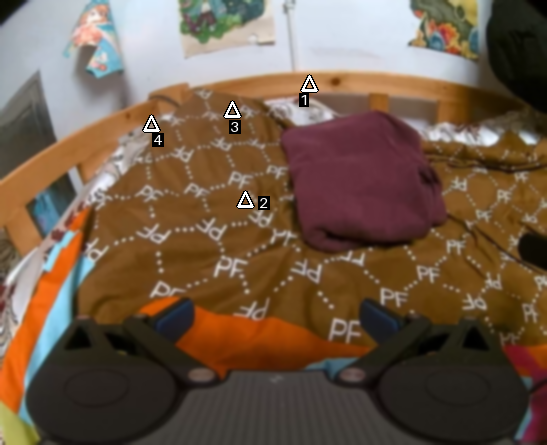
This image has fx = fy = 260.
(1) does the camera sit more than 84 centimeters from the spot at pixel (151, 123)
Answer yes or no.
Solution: no
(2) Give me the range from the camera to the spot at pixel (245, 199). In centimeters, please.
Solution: about 35.6 centimeters
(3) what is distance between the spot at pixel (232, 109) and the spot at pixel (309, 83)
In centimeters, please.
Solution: about 22.4 centimeters
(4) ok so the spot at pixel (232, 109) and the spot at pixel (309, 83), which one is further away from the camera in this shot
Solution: the spot at pixel (309, 83)
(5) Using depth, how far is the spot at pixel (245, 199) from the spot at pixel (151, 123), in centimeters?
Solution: about 30.8 centimeters
